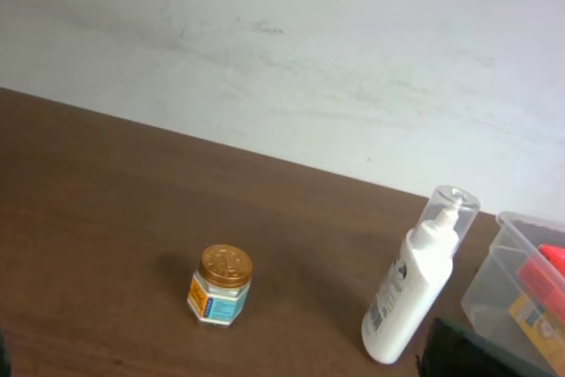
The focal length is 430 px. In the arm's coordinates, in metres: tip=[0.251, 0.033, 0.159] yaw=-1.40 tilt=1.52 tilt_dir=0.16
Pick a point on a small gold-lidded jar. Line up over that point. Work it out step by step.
Small gold-lidded jar: at (220, 287)
Going straight down, the gripper lands: below the image
Gap right in the image ≈ 0.028 m
Gap up in the image ≈ 0.165 m
Image right, in the arm's axes = (cos(yaw), sin(yaw)) = (cos(-1.40), sin(-1.40)) = (0.170, -0.985)
Image up, in the arm's axes = (-sin(yaw), cos(yaw)) = (0.985, 0.170)
Move = gap right · image right + gap up · image up = 0.028 · (0.170, -0.985) + 0.165 · (0.985, 0.170) = (0.167, 0.000) m
Goal = tip + move = (0.251, 0.033) + (0.167, 0.000) = (0.418, 0.033) m
Length of the move = √(0.167² + 0.000²) = 0.167 m
Lined up before moving (within 0.02 m)? 0.167 ≥ 0.02, so no
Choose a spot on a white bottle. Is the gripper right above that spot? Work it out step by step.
White bottle: at (420, 270)
Going straight down, the gripper lands: below the image
Gap right in the image ≈ 0.151 m
Gap up in the image ≈ 0.154 m
Image right, in the arm's axes = (cos(yaw), sin(yaw)) = (cos(-1.40), sin(-1.40)) = (0.170, -0.985)
Image up, in the arm's axes = (-sin(yaw), cos(yaw)) = (0.985, 0.170)
Move = gap right · image right + gap up · image up = 0.151 · (0.170, -0.985) + 0.154 · (0.985, 0.170) = (0.177, -0.123) m
Goal = tip + move = (0.251, 0.033) + (0.177, -0.123) = (0.428, -0.090) m
Length of the move = √(0.177² + (-0.123)²) = 0.216 m
Lined up (within 0.02 m)? 0.216 ≥ 0.02, so no
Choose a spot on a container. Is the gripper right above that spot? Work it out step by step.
Container: at (528, 311)
Going straight down, the gripper lands: below the image
Gap right in the image ≈ 0.270 m
Gap up in the image ≈ 0.177 m
Image right, in the arm's axes = (cos(yaw), sin(yaw)) = (cos(-1.40), sin(-1.40)) = (0.170, -0.985)
Image up, in the arm's axes = (-sin(yaw), cos(yaw)) = (0.985, 0.170)
Move = gap right · image right + gap up · image up = 0.270 · (0.170, -0.985) + 0.177 · (0.985, 0.170) = (0.220, -0.236) m
Goal = tip + move = (0.251, 0.033) + (0.220, -0.236) = (0.471, -0.203) m
Length of the move = √(0.220² + (-0.236)²) = 0.323 m
Lined up (within 0.02 m)? 0.323 ≥ 0.02, so no
